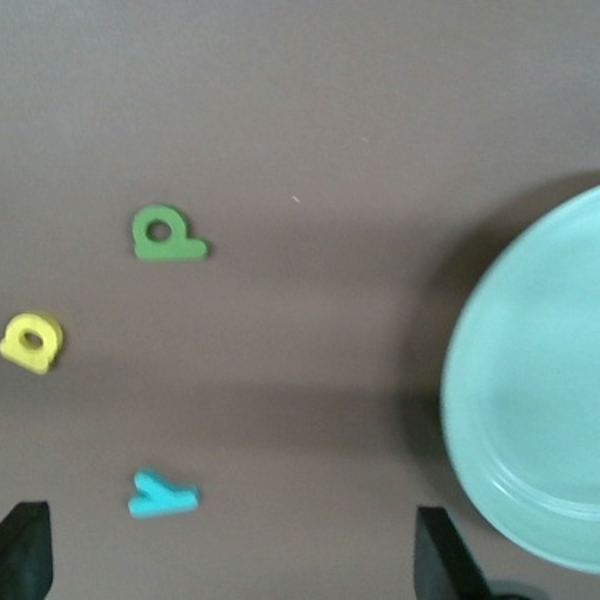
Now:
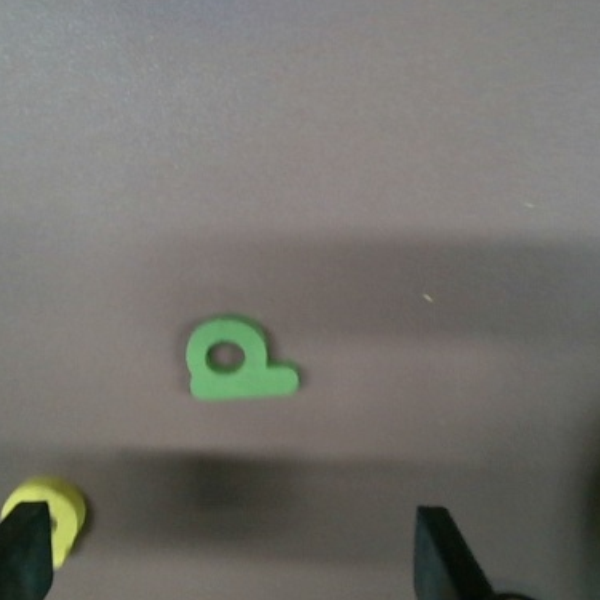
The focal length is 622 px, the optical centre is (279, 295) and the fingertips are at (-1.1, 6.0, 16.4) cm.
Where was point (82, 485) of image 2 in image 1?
[60, 317]
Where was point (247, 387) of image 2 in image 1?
[172, 252]
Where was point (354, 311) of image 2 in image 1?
[246, 204]
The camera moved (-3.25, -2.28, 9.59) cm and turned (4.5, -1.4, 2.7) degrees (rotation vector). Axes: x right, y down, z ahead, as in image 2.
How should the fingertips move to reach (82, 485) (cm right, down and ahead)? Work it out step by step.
Match in image 1: (60, 317)
Lens distortion: small
Without the rotation = (60, 317) rotated by (-4.5, 1.4, -2.7) degrees = (78, 376)
Parallax in y = 376 - 485 = -109 px
Pixels from centre = 376 - 295 = 81 px
Depth = (focal length · move down - pixels from centre · move ahead) / parallax = (622 · (-2.28) - 81 · 9.59) / (-109) = (-1418.16 - 776.79) / (-109) = -2194.95 / (-109) = 20.1 cm
Right of the camera = (x - centre x) · depth / focal length = (82 - 279) · 20.1 / 622 = -6.4 cm
Down from the camera = (y - centre y) · depth / focal length = (485 - 295) · 20.1 / 622 = 6.1 cm
Offset = (right, down, depth) - fingertips = (-6.4, 6.1, 20.1) - (-1.1, 6.0, 16.4) = (-5.3, 0.1, 3.7) cm
Between the fingers? no
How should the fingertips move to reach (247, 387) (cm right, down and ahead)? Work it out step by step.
Match in image 1: (172, 252)
Lens distortion: small
Without the rotation = (172, 252) rotated by (-4.5, 1.4, -2.7) degrees = (187, 306)
Parallax in y = 306 - 387 = -81 px
Pixels from centre = 306 - 295 = 11 px
Depth = (focal length · move down - pixels from centre · move ahead) / parallax = (622 · (-2.28) - 11 · 9.59) / (-81) = (-1418.16 - 105.49) / (-81) = -1523.65 / (-81) = 18.8 cm
Right of the camera = (x - centre x) · depth / focal length = (247 - 279) · 18.8 / 622 = -1.0 cm
Down from the camera = (y - centre y) · depth / focal length = (387 - 295) · 18.8 / 622 = 2.8 cm
Offset = (right, down, depth) - fingertips = (-1.0, 2.8, 18.8) - (-1.1, 6.0, 16.4) = (0.1, -3.2, 2.4) cm
Between the fingers? no
